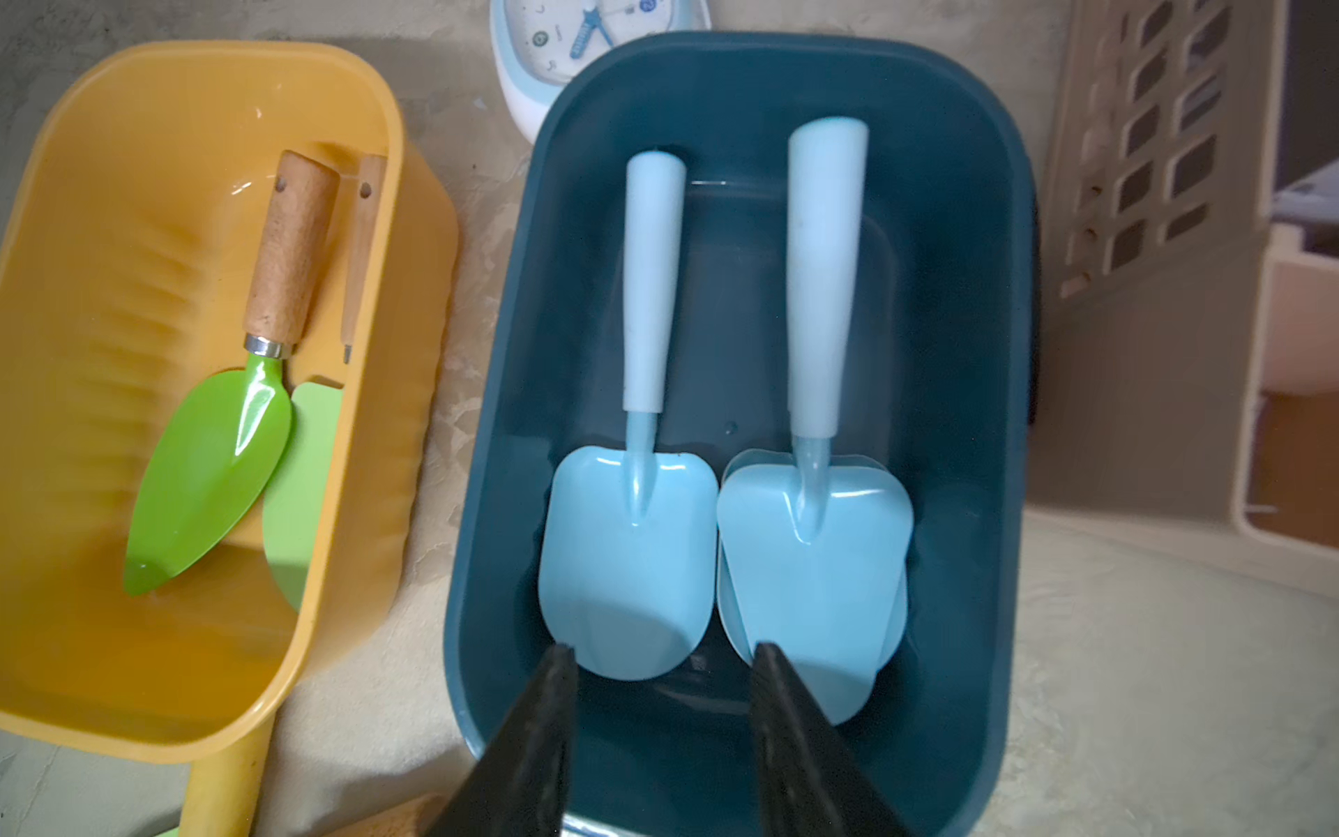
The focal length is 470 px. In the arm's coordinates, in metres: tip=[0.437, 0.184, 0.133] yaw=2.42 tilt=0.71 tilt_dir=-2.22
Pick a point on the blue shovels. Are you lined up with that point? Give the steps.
Blue shovels: at (630, 552)
Going straight down, the gripper lands at: (678, 614)
Gap right in the image ~ -0.020 m
Gap up in the image ~ 0.021 m
Image right, in the arm's axes = (cos(yaw), sin(yaw)) = (cos(2.42), sin(2.42)) = (-0.751, 0.661)
Image up, in the arm's axes = (-sin(yaw), cos(yaw)) = (-0.661, -0.751)
Move = gap right * image right + gap up * image up = -0.020 * (-0.751, 0.661) + 0.021 * (-0.661, -0.751) = (0.001, -0.029) m
Goal = tip + move = (0.437, 0.184) + (0.001, -0.029) = (0.438, 0.155) m
Distance to move = sqrt(0.001**2 + (-0.029)**2) = 0.029 m
Lined up (within 0.02 m)? 0.029 >= 0.02, so no
